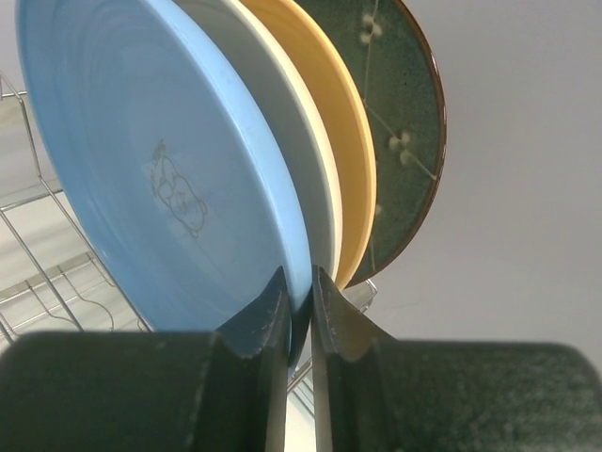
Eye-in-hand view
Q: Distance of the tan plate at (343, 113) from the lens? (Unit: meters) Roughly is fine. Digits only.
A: 0.16
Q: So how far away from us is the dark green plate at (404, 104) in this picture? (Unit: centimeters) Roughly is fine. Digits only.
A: 20
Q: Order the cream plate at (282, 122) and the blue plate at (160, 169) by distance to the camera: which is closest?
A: cream plate
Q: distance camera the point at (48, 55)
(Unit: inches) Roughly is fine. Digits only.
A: 7
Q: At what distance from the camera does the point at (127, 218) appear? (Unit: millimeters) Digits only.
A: 224
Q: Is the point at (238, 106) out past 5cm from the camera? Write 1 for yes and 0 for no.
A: 1
